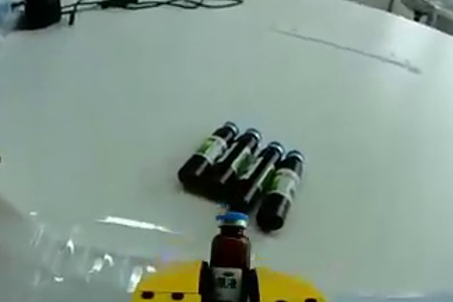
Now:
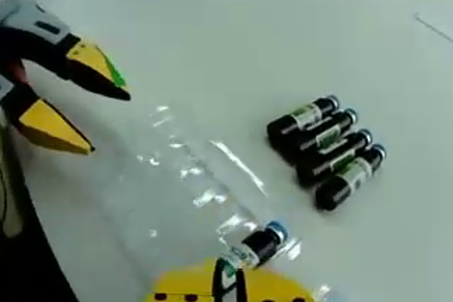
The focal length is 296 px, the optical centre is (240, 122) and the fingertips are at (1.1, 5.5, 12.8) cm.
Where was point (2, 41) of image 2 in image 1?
out of view
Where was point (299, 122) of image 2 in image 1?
[209, 157]
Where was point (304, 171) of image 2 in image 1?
[235, 202]
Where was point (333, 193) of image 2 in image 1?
[275, 210]
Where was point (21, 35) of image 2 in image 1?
out of view
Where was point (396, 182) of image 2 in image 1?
[324, 177]
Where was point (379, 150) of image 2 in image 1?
[296, 155]
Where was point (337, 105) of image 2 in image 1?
[236, 130]
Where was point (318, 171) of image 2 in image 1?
[249, 196]
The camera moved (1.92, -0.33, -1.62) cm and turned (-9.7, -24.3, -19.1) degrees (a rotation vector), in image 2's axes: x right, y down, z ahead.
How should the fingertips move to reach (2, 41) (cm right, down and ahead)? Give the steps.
In image 1: out of view, so can't triangulate
Estimated depth ≈ 16.7 cm
Right of the camera ≈ -18.4 cm
Down from the camera ≈ -6.3 cm
Offset = (right, down, depth) − fingertips = (-18.4, -6.3, 16.7) − (1.1, 5.5, 12.8) = (-19.5, -11.8, 3.9) cm
Would the fingertips close on that exact spot? no
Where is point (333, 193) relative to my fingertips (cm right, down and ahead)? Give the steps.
In image 1: (275, 210)
Lens distortion: too large to triangulate
Estimated depth ≈ 18.2 cm
Right of the camera ≈ 6.1 cm
Down from the camera ≈ 4.6 cm
Offset = (right, down, depth) − fingertips = (6.1, 4.6, 18.2) − (1.1, 5.5, 12.8) = (5.0, -0.9, 5.4) cm
Would the fingertips close on that exact spot? no
